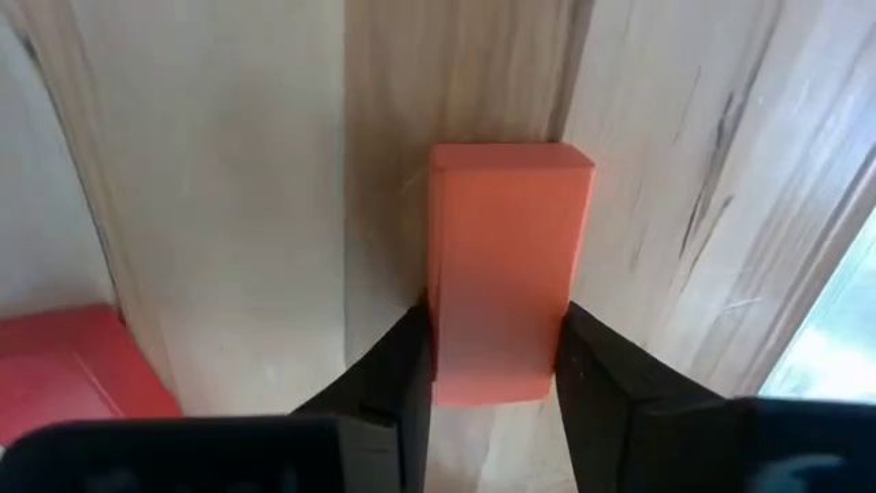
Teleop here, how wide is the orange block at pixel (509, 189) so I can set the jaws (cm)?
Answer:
2.9cm
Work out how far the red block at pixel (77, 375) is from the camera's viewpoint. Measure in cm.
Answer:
9.5cm
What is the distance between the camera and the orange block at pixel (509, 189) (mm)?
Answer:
81mm
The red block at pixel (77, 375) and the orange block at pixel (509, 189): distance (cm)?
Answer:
10.0cm
